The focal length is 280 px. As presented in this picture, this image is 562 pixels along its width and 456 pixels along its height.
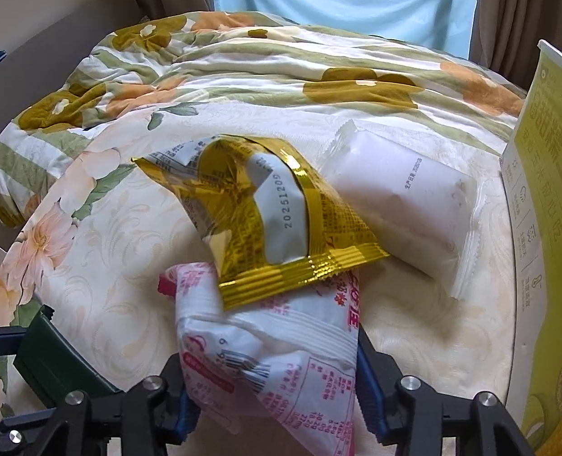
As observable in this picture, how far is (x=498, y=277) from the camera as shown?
12.2 centimetres

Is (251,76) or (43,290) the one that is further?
(251,76)

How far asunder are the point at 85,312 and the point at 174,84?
76.0 centimetres

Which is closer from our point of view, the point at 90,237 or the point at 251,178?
the point at 251,178

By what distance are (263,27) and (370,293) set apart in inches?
39.00

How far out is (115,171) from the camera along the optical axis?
20.0cm

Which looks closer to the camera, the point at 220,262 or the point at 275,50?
the point at 220,262

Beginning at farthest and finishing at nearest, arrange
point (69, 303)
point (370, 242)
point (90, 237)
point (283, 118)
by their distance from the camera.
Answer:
point (283, 118) > point (90, 237) > point (69, 303) > point (370, 242)

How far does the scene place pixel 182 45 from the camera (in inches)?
31.15

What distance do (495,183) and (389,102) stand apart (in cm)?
42.2

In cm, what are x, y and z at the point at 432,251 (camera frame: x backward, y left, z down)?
(-11.7, -7.2, 1.0)

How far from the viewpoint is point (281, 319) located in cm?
8.0

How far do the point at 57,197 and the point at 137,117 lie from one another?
0.387 feet

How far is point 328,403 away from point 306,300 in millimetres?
34

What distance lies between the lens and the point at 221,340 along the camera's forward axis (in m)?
0.072

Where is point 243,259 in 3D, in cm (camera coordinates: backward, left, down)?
(-8.6, 1.2, 1.0)

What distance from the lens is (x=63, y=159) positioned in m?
0.521

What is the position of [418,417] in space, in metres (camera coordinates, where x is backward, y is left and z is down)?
(-0.055, -0.038, 0.050)

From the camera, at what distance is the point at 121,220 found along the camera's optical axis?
166 millimetres

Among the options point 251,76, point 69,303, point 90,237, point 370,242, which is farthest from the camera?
point 251,76

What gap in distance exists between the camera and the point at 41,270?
148mm

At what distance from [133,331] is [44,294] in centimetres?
9.1

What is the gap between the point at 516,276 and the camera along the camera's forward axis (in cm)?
12.1
